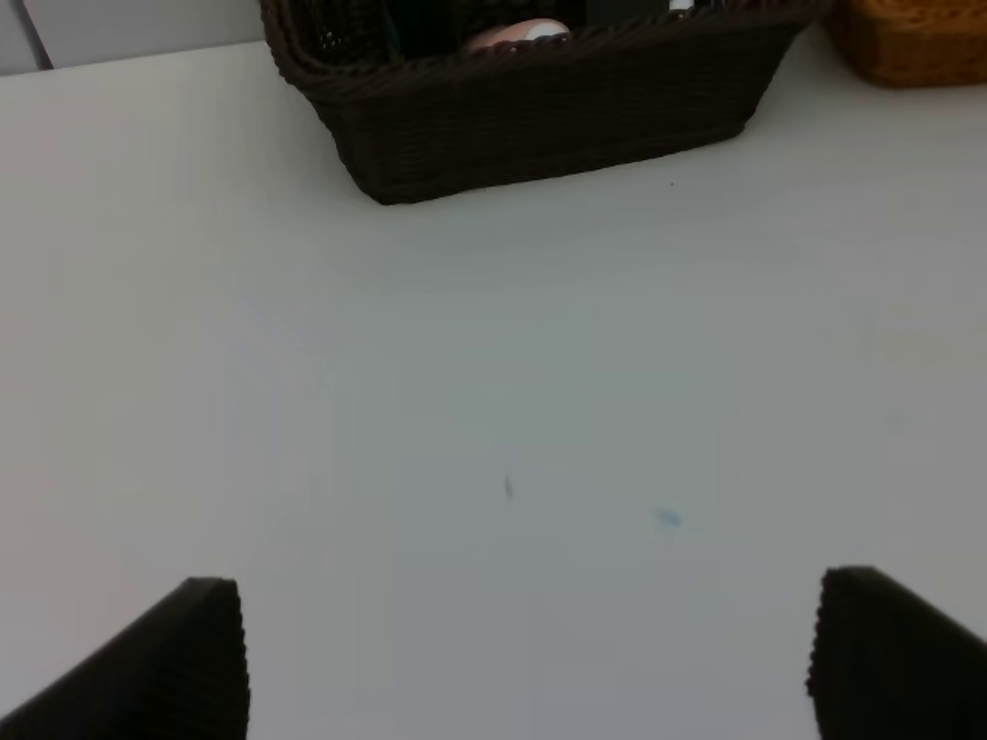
Do we move right or left to line up with the dark basket at (542, 114)?
Right
Which one, up or down in the camera frame, makes the tool point straight at the dark basket at (542, 114)?
Up
What's the forward offset of the dark basket at (542, 114) from the fingertips along the tool axis?
0.390 m
